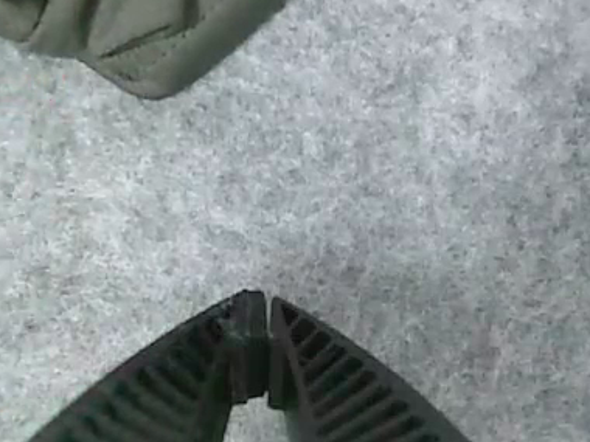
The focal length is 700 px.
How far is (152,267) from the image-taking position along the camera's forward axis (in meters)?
0.14

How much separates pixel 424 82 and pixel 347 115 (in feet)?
0.06

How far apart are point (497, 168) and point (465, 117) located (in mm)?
12

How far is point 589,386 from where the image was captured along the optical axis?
0.446 feet

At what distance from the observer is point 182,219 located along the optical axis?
0.14 meters

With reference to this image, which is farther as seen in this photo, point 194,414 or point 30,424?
point 30,424

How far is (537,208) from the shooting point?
5.46 inches

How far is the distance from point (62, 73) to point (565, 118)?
103mm

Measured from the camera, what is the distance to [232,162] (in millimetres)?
142

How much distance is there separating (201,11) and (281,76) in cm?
2.2

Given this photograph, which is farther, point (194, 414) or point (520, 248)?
point (520, 248)

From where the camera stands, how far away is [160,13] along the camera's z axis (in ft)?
0.41

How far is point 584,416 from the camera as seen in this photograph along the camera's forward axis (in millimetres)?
136

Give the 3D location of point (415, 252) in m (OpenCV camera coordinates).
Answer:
(0.024, 0.006, 0.139)

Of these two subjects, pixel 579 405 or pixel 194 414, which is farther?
pixel 579 405

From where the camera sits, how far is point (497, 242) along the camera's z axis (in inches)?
5.45

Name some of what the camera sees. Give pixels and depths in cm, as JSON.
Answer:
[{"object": "bare grey table", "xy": [547, 138], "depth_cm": 14.0}]

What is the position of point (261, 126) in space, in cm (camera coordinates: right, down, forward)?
(-0.7, -1.9, 14.2)
